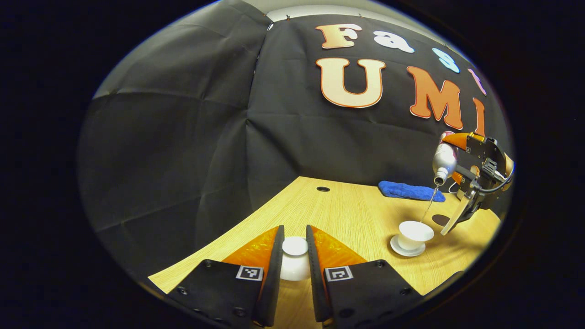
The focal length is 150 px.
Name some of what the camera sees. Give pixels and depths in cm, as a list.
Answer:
- wooden table (356, 214): 40.1 cm
- blue cloth (410, 190): 51.8 cm
- white teacup lid (295, 260): 9.3 cm

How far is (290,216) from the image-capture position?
36.7 cm

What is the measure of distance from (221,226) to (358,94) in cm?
92.8

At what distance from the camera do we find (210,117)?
431mm

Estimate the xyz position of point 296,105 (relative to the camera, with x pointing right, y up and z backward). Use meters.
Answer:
(0.001, 0.361, -0.696)

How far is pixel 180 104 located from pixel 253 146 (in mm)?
465

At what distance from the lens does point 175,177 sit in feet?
1.073

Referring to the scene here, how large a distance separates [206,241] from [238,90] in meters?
0.736

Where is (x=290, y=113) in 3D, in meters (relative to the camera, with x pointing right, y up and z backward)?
(-0.029, 0.310, -0.703)

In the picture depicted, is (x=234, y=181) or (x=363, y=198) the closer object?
(x=363, y=198)

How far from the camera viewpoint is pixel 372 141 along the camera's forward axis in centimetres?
62.5

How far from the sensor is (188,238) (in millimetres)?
348

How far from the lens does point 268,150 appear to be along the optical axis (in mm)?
747

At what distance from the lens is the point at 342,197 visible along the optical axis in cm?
55.0

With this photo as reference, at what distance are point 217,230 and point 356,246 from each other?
0.545m

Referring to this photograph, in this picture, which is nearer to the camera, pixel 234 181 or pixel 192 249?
pixel 192 249

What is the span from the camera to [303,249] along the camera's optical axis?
0.338 ft
